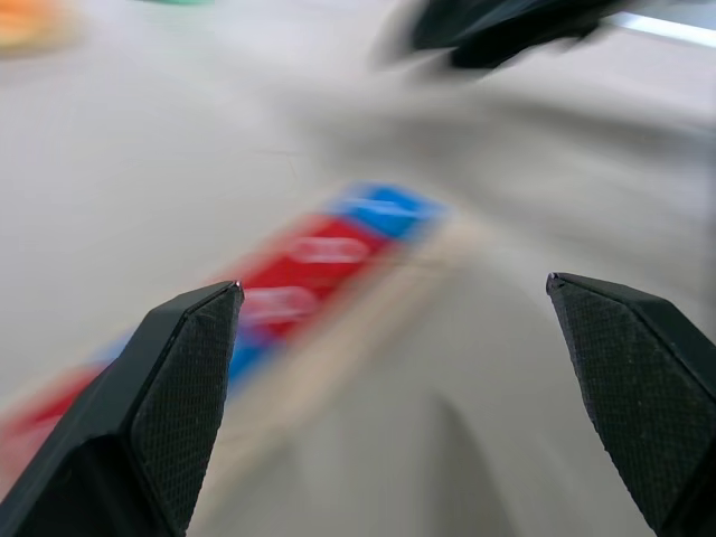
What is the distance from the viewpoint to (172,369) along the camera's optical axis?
0.217 feet

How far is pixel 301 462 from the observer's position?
116mm

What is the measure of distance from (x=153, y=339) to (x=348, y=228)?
0.112 meters

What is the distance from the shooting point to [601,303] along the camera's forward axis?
8.1 cm

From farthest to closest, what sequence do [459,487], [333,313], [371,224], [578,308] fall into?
[371,224], [333,313], [459,487], [578,308]

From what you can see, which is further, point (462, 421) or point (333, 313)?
point (333, 313)

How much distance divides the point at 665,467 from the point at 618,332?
2.2 cm

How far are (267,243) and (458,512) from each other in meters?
0.118

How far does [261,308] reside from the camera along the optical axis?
146 millimetres

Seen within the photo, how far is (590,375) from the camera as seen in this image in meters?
0.085

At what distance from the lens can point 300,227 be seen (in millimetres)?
188

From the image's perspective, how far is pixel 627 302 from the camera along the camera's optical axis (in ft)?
0.244

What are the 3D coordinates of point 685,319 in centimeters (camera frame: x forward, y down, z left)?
(7.0, 0.8, -5.2)

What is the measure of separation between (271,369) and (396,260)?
66 millimetres

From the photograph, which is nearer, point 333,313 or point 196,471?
point 196,471

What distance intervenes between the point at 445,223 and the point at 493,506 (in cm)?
11.8

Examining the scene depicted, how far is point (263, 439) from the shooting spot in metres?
0.118

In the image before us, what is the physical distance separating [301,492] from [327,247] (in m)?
0.086

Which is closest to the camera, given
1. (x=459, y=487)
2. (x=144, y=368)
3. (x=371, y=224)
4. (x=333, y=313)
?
(x=144, y=368)

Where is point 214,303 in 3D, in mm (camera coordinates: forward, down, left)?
(86, 7, 29)

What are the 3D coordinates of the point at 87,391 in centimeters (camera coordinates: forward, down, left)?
(6.1, 1.7, 3.8)

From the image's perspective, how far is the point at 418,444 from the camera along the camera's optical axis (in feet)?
0.410
